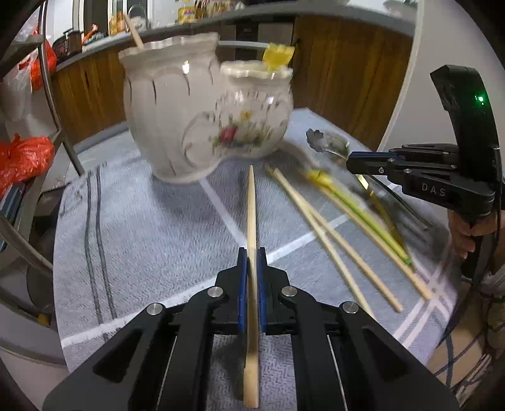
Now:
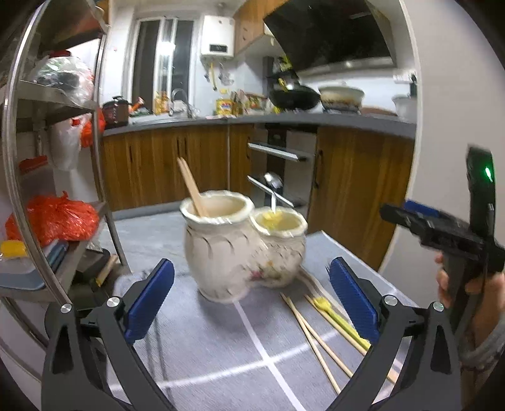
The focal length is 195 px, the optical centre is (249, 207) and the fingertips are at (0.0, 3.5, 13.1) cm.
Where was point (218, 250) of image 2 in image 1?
[166, 87]
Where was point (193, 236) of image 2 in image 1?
[132, 80]
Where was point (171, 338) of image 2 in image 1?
[116, 246]
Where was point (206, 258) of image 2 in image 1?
[150, 105]
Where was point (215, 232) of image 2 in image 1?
[160, 64]
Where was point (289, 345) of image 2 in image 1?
[285, 235]
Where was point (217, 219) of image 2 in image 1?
[163, 43]
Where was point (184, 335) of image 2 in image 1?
[133, 239]
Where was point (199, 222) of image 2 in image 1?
[138, 53]
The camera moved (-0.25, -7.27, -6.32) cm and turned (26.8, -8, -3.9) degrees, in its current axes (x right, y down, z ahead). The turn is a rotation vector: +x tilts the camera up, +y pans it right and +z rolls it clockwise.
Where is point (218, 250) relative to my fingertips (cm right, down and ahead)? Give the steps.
Same point in image 1: (166, 87)
Lens distortion: too large to triangulate
Depth ≈ 20.1 cm
Right of the camera ≈ -3.3 cm
Down from the camera ≈ 4.6 cm
From the fingertips = (right, down, depth) - fingertips = (-3.3, 4.6, 20.1) - (0.0, 3.5, 13.1) = (-3.3, 1.1, 7.0) cm
Between the fingers? no
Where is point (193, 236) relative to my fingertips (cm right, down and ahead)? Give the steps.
Same point in image 1: (132, 80)
Lens distortion: too large to triangulate
Depth ≈ 20.6 cm
Right of the camera ≈ -6.2 cm
Down from the camera ≈ 3.1 cm
From the fingertips = (right, down, depth) - fingertips = (-6.2, 3.1, 20.6) - (0.0, 3.5, 13.1) = (-6.2, -0.4, 7.5) cm
Between the fingers? no
